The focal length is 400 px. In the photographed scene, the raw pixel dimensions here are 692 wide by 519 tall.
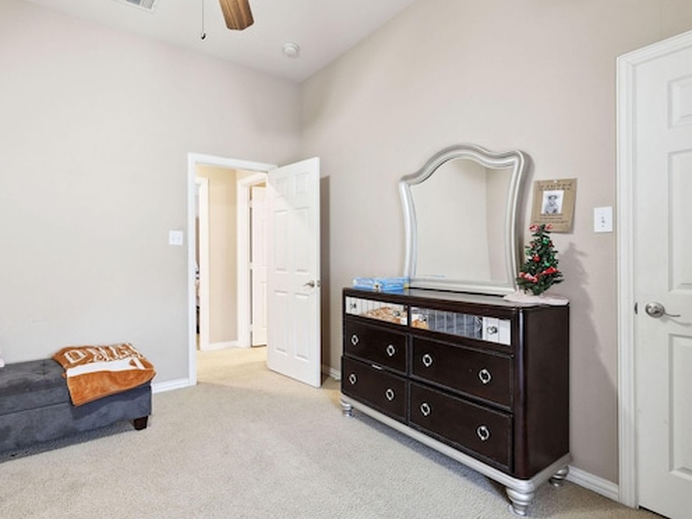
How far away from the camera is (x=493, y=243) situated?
2.38m

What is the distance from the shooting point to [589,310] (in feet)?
6.65

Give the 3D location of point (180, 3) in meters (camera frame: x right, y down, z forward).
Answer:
(-1.21, -1.87, 2.88)

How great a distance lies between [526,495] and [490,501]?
0.63 ft

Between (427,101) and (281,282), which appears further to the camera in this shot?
(281,282)

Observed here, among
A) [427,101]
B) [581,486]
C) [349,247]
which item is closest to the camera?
[581,486]

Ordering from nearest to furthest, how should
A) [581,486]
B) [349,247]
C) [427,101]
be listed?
[581,486], [427,101], [349,247]

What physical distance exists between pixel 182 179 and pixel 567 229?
9.89 feet

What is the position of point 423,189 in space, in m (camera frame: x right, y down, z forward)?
(0.56, -0.51, 2.90)

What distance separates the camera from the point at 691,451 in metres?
1.73

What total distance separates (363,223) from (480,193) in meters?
1.21

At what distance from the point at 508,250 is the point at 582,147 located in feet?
2.07

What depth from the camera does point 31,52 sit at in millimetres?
2851

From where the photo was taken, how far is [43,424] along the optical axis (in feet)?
7.61

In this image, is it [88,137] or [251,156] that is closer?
[88,137]

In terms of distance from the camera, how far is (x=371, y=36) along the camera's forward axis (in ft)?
10.9

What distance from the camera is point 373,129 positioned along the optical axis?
3.34m

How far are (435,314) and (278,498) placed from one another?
1.22 metres

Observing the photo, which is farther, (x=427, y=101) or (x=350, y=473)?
(x=427, y=101)

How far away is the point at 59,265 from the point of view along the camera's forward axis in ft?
9.73

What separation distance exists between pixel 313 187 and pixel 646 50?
237 cm

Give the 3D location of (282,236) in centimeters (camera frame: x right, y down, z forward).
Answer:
(-62, -23, 387)

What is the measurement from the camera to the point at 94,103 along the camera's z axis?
311 cm
